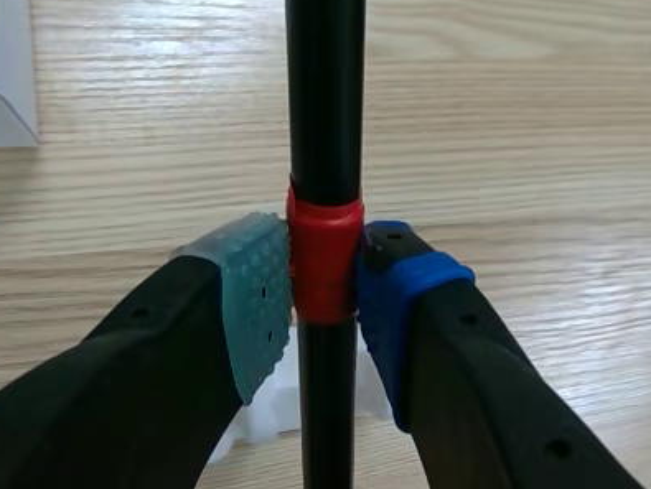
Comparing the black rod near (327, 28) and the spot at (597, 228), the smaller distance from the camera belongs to the black rod near (327, 28).
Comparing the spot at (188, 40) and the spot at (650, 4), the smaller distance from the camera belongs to the spot at (188, 40).
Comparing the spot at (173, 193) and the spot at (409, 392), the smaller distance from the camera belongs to the spot at (409, 392).
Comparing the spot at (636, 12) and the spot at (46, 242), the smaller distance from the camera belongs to the spot at (46, 242).
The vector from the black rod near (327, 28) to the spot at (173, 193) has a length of 178mm.
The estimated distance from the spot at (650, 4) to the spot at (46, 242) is 321mm.
